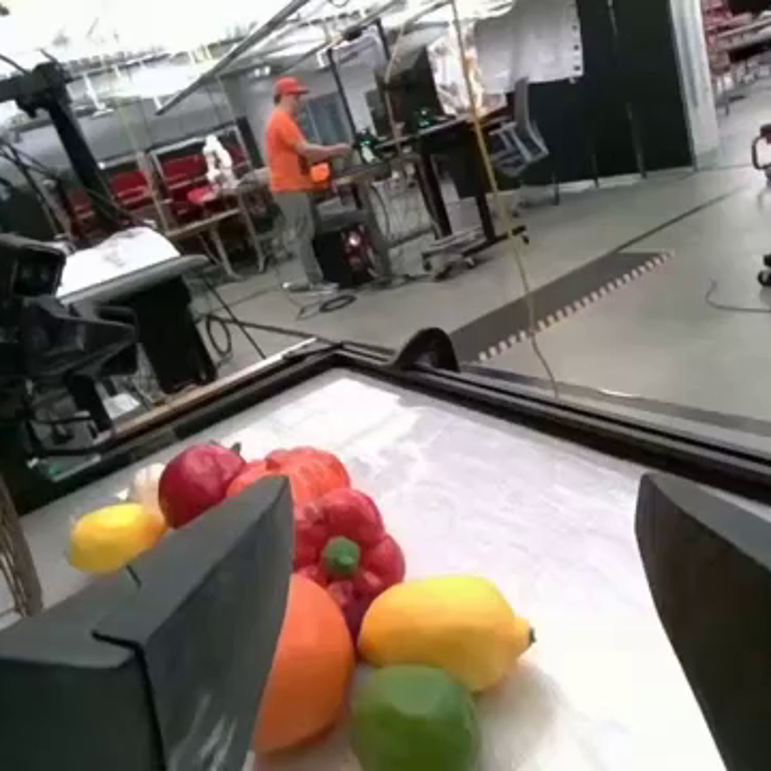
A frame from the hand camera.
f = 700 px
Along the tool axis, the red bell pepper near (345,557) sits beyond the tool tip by 8.4 inches.
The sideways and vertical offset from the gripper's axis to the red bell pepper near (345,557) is 1.5 inches to the left and 6.1 inches down.
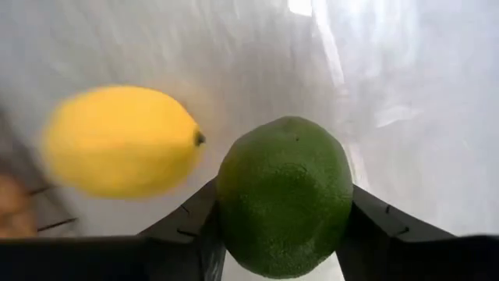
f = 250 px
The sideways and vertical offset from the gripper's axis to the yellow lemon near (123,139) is 2.4 inches to the left and 0.9 inches up.
